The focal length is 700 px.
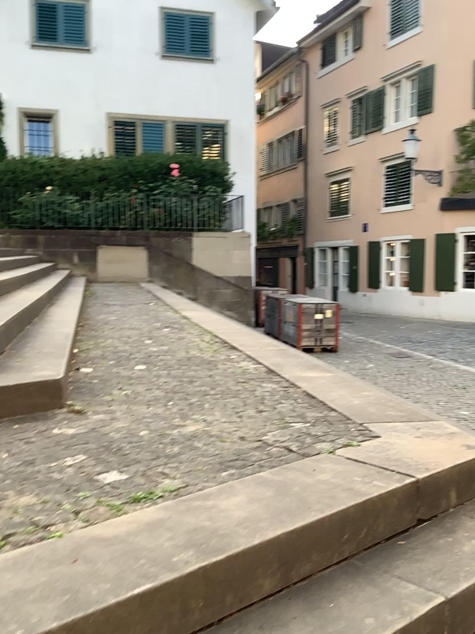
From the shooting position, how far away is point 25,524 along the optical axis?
1721 mm

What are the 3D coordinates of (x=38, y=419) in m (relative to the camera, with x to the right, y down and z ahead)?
(-0.77, 0.40, 2.72)

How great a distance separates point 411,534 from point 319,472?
32cm

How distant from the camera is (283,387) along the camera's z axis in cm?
339

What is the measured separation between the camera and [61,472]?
215 centimetres

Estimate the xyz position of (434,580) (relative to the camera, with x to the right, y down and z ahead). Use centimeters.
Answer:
(49, 66, 174)

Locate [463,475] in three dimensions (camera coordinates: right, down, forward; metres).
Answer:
(0.74, 0.52, 2.29)

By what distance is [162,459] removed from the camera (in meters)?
2.29

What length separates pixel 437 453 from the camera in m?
2.34

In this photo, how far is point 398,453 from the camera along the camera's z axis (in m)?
2.33

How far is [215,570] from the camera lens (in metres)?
1.55

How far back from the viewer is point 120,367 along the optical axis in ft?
12.5

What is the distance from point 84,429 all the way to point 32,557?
112cm

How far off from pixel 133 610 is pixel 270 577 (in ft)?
1.32

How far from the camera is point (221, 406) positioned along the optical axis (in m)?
2.97
